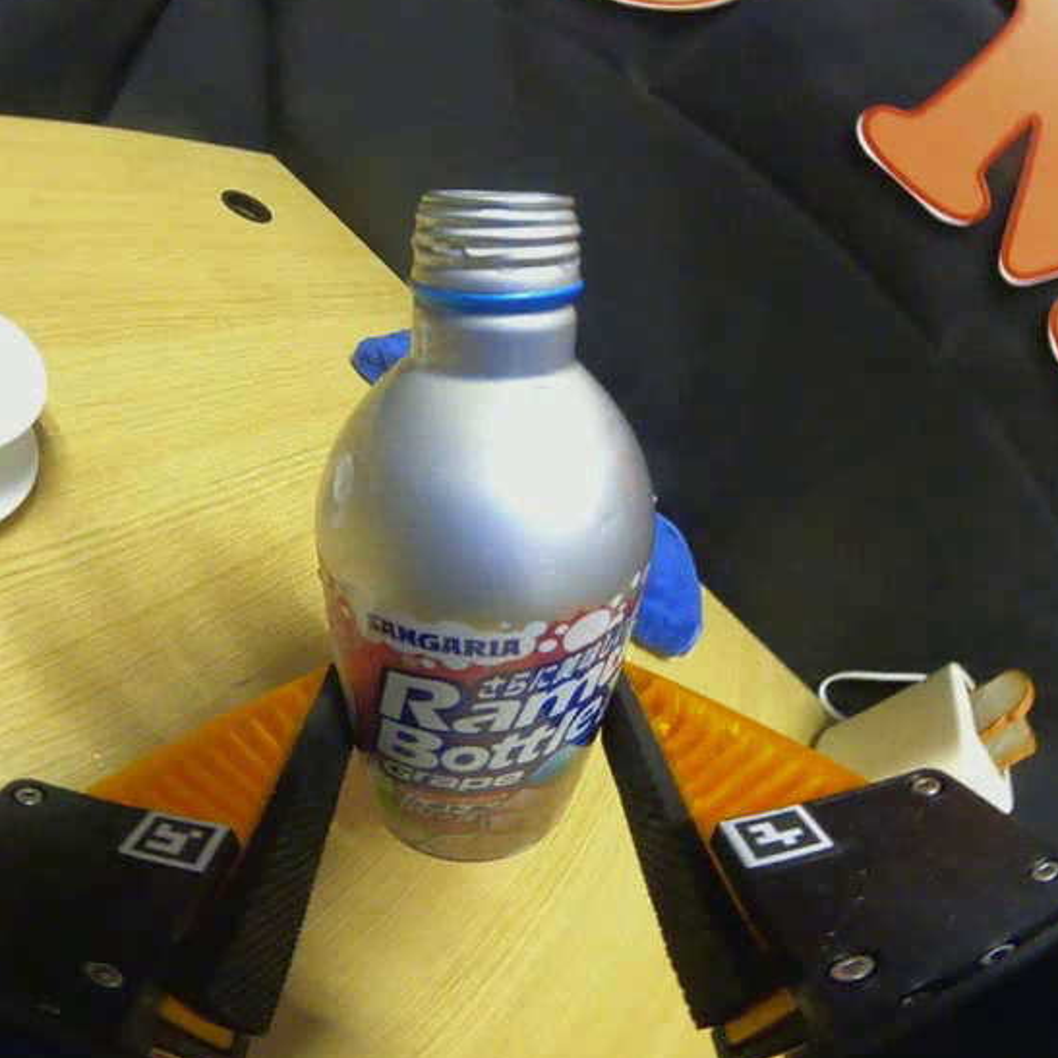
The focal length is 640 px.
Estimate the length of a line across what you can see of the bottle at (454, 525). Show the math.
True span ≈ 5.4 cm
Edge pixels: (318, 525), (652, 525)
Span in the image = 652 − 318 = 334 px
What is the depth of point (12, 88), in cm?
49.3
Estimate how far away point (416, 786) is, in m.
0.120
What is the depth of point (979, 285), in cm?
34.9
